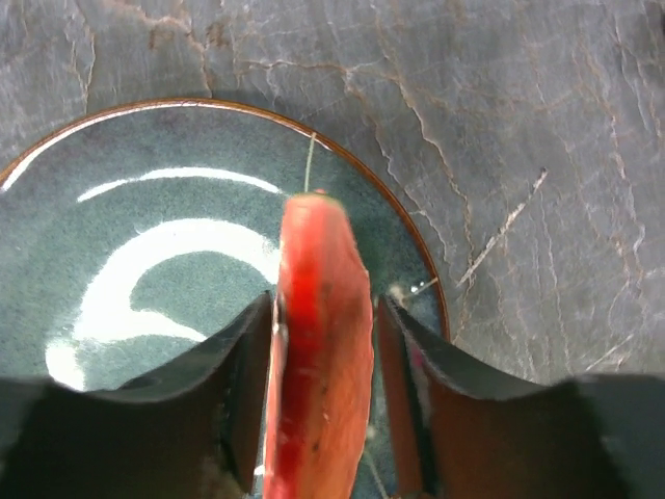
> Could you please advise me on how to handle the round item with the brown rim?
Keep it level and hold it gently by its rim, as it may be breakable.
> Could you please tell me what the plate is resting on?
The plate is resting on a grey surface with a veined, marble-like pattern.
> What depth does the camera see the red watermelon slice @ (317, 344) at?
130 mm
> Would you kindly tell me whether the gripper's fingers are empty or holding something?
Holding something
